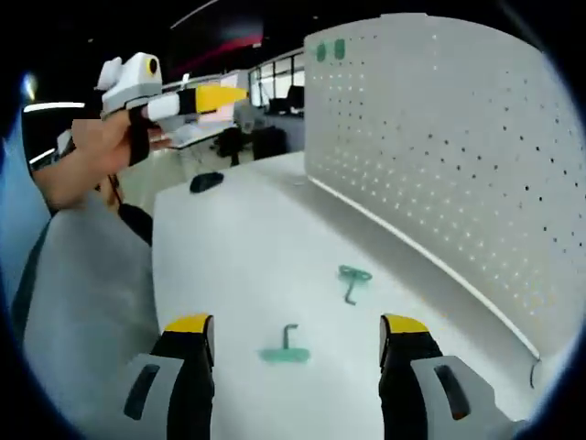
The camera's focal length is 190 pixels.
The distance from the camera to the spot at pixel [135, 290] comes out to 8 inches.
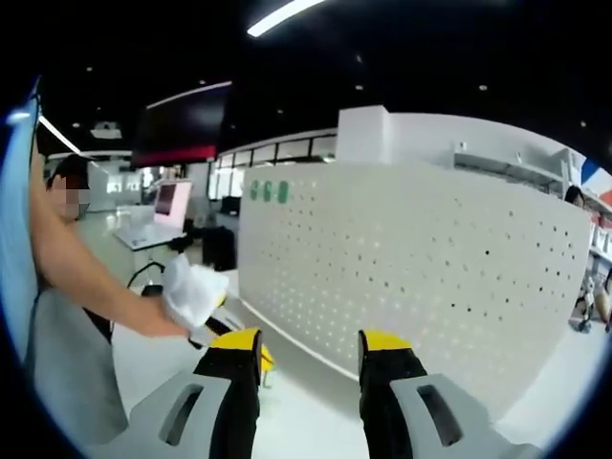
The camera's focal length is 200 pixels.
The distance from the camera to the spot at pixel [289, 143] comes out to 171 inches.
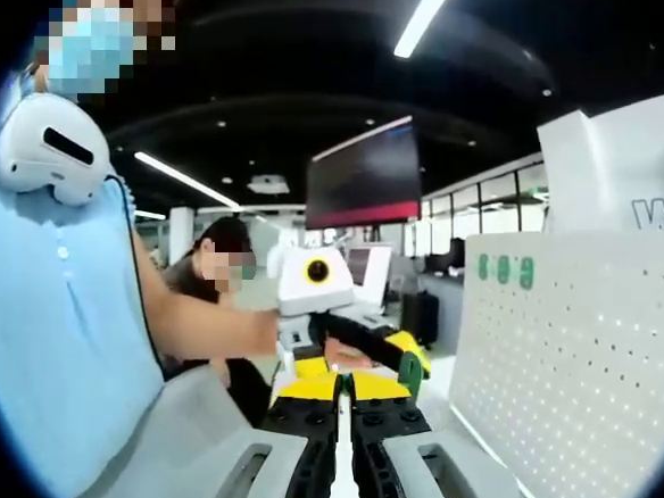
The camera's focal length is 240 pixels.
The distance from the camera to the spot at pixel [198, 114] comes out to 87 inches.
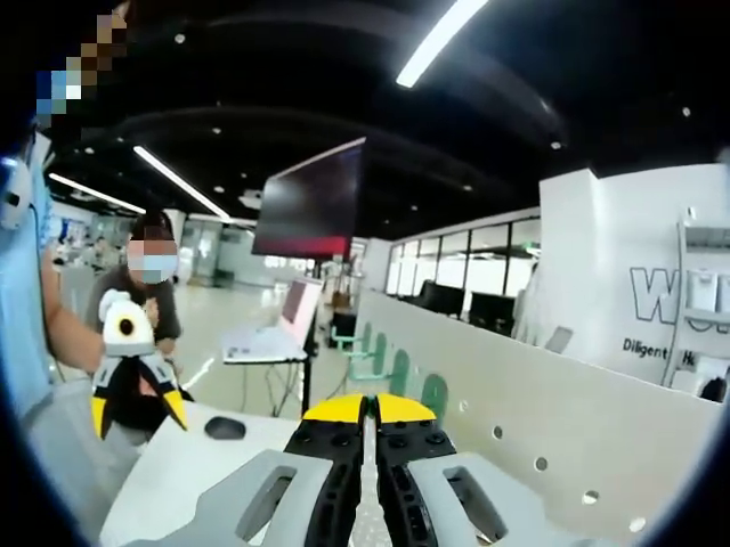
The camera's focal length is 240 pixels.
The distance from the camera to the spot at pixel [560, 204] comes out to 73 inches.
